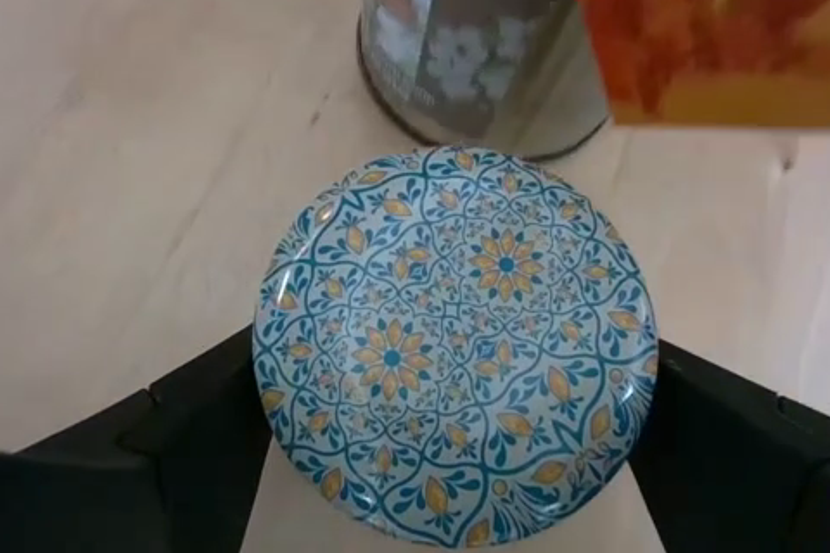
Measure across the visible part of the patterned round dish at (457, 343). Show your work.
True size: about 6.0 cm
Edges: (253, 348), (657, 348)
Size in the image = 657 - 253 = 404 px
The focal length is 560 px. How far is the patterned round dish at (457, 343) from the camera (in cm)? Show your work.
Depth = focal length * true size / size in the image = 560 * 6.0 / 404 = 8.3 cm
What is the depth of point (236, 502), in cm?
8.3
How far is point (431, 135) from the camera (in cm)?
14.6
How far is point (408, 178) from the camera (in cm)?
9.0
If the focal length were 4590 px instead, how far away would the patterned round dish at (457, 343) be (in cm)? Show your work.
Depth = focal length * true size / size in the image = 4590 * 6.0 / 404 = 68.2 cm
